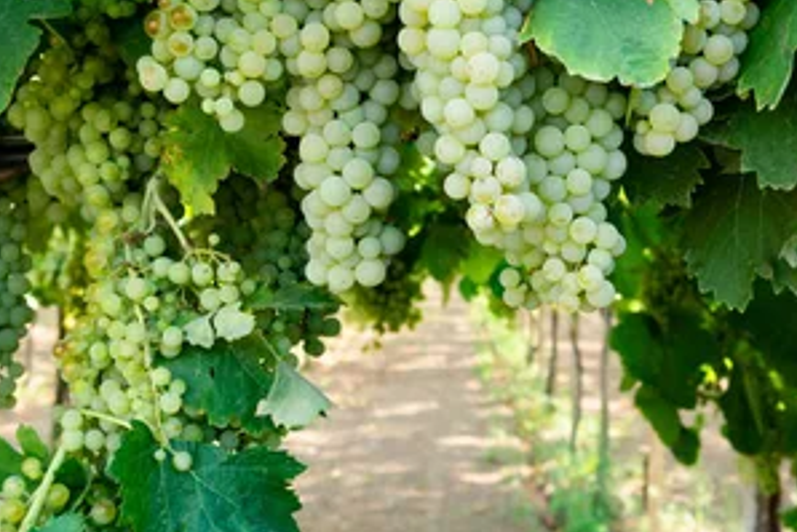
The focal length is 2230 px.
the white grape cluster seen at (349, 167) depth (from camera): 994mm
